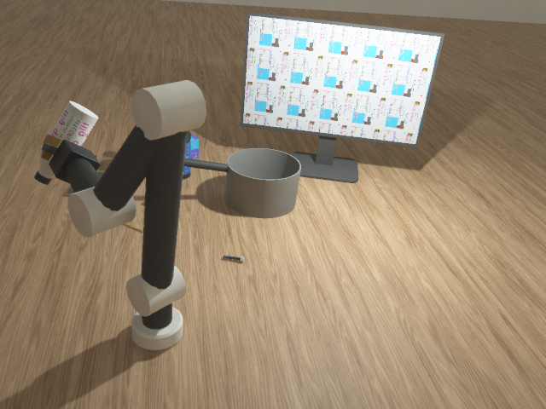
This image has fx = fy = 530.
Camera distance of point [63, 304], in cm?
about 105 centimetres
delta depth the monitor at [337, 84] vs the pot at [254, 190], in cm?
about 21 centimetres
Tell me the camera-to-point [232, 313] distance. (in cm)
about 107 centimetres
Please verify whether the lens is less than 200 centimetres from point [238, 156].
yes
